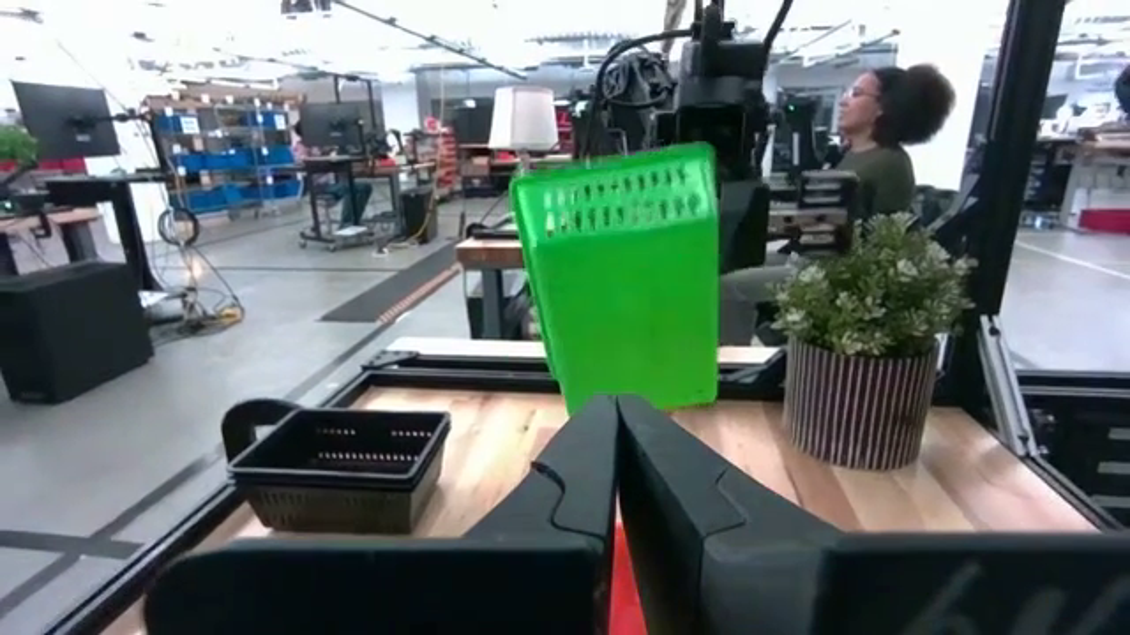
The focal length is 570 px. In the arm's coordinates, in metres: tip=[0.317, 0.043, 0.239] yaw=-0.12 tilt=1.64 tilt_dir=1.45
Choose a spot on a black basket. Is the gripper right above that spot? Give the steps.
Black basket: pixel (339, 475)
Going straight down, the gripper lands: below the picture
Error right in the picture ~ -0.193 m
Error up in the picture ~ 0.292 m
Picture right, in the arm's axes = (cos(yaw), sin(yaw)) = (cos(-0.12), sin(-0.12)) = (0.993, -0.120)
Picture up, in the arm's axes = (-sin(yaw), cos(yaw)) = (0.120, 0.993)
Move = error right * picture right + error up * picture up = -0.193 * (0.993, -0.120) + 0.292 * (0.120, 0.993) = (-0.157, 0.313) m
Goal = tip + move = (0.317, 0.043) + (-0.157, 0.313) = (0.160, 0.356) m
Length of the move = sqrt((-0.157)**2 + 0.313**2) = 0.350 m
Lined up (within 0.02 m)? 0.350 >= 0.02, so no
